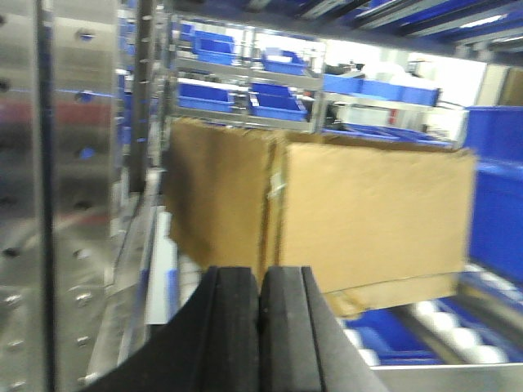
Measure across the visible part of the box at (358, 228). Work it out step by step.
Physical size ≈ 44.6 cm
Edges: (166, 207), (467, 240)
Apparent size = √((467 − 166)² + (240 − 207)²) = 303 px
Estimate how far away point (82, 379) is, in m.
0.327
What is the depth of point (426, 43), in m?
1.122
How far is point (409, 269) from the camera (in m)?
0.509
